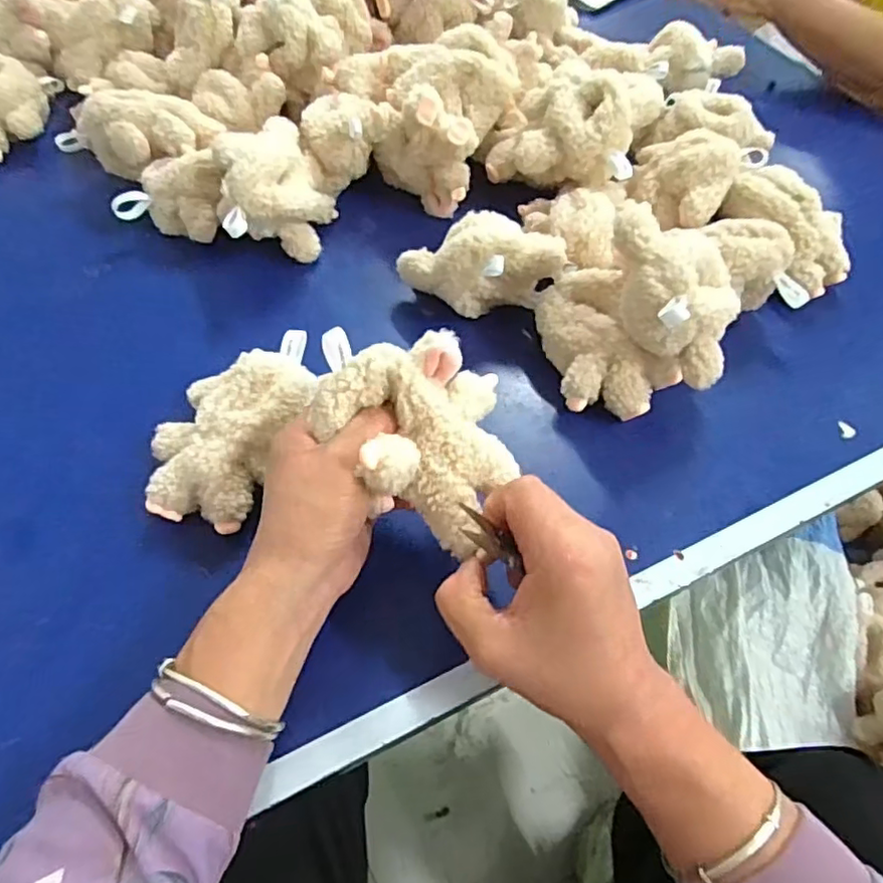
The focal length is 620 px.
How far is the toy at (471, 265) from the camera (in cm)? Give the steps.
Endpoints: (395, 262), (567, 262)
Physical span: about 13.3 cm
Apparent span = 567 - 395 = 172 px
Depth = focal length * physical span / apparent span = 620 * 13.3 / 172 = 47.9 cm
